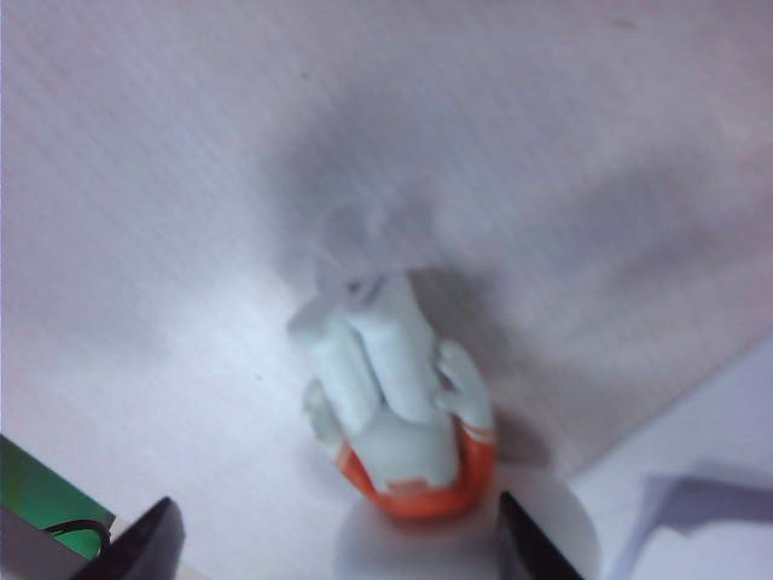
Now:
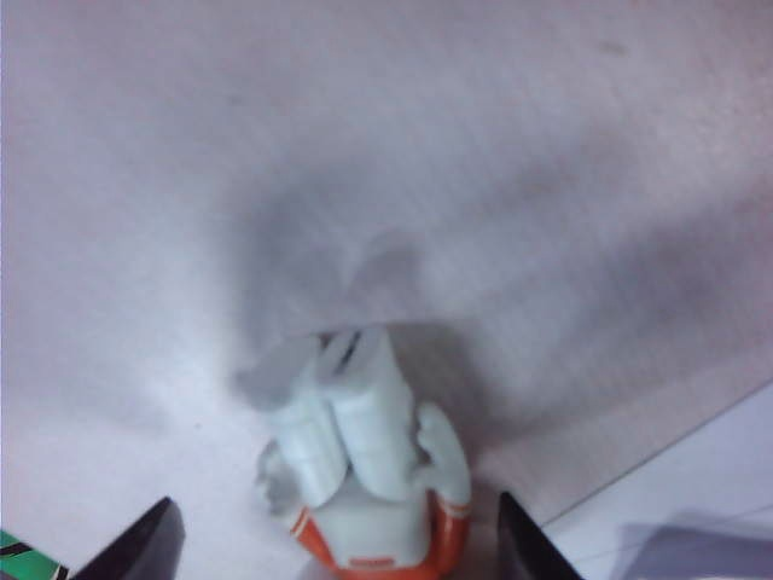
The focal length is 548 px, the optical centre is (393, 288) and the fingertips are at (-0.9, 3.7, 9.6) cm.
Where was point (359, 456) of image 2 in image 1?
[388, 384]
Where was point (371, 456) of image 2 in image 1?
[398, 382]
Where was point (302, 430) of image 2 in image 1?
[338, 363]
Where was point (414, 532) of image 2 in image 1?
[442, 454]
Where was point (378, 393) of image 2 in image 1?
[400, 324]
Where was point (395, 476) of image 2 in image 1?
[420, 400]
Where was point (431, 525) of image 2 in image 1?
[458, 449]
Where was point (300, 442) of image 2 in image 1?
[336, 374]
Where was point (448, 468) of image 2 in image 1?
[469, 393]
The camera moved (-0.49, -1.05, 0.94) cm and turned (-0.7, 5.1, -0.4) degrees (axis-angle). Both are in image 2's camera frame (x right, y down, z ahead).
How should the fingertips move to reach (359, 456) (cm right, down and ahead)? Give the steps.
Same point in image 1: (388, 384)
Lens distortion: small
With the camera's turn undone = (388, 384) rotated by (0.7, -5.1, 0.4) degrees = (338, 377)
Disparity in y = 377 - 456 = -79 px
Pixels from centre = 377 - 288 = 89 px
Depth = (focal length * move down - pixels from centre * move ahead) / disparity = (548 * (-1.05) - 89 * 0.94) / (-79) = (-575.4 - 83.66) / (-79) = -659.06 / (-79) = 8.3 cm
Right of the camera = (x - centre x) * depth / focal length = (359 - 393) * 8.3 / 548 = -0.5 cm
Down from the camera = (y - centre y) * depth / focal length = (456 - 288) * 8.3 / 548 = 2.5 cm
From the fingertips = (right, down, depth) - fingertips = (-0.5, 2.5, 8.3) - (-0.9, 3.7, 9.6) = (0.4, -1.2, -1.3) cm
Is that point where the fingertips would close? maybe
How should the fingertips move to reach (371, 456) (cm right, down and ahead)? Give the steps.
Same point in image 1: (398, 382)
Lens distortion: small
With the camera's turn undone = (398, 382) rotated by (0.7, -5.1, 0.4) degrees = (349, 375)
Disparity in y = 375 - 456 = -81 px
Pixels from centre = 375 - 288 = 87 px
Depth = (focal length * move down - pixels from centre * move ahead) / disparity = (548 * (-1.05) - 87 * 0.94) / (-81) = (-575.4 - 81.78) / (-81) = -657.18 / (-81) = 8.1 cm
Right of the camera = (x - centre x) * depth / focal length = (371 - 393) * 8.1 / 548 = -0.3 cm
Down from the camera = (y - centre y) * depth / focal length = (456 - 288) * 8.1 / 548 = 2.5 cm
From the fingertips = (right, down, depth) - fingertips = (-0.3, 2.5, 8.1) - (-0.9, 3.7, 9.6) = (0.6, -1.2, -1.5) cm
Is that point where the fingertips would close? no
